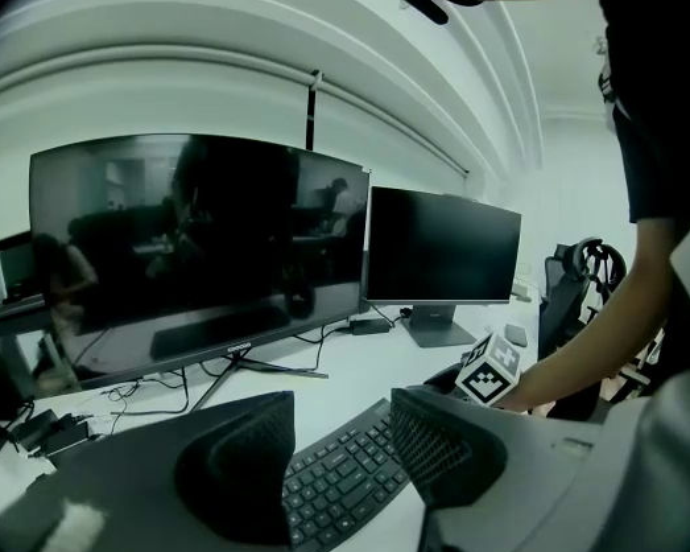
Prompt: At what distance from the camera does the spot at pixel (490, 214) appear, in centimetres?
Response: Roughly 53.9 centimetres.

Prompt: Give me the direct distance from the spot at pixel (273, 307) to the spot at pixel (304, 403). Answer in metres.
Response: Roughly 0.199 metres.

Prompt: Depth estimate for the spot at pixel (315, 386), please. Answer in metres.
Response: Roughly 0.387 metres.

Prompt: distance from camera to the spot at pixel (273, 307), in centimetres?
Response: Roughly 37.0 centimetres.

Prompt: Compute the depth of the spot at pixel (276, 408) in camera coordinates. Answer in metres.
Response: Roughly 0.076 metres.

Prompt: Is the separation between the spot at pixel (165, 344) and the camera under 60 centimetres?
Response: Yep.

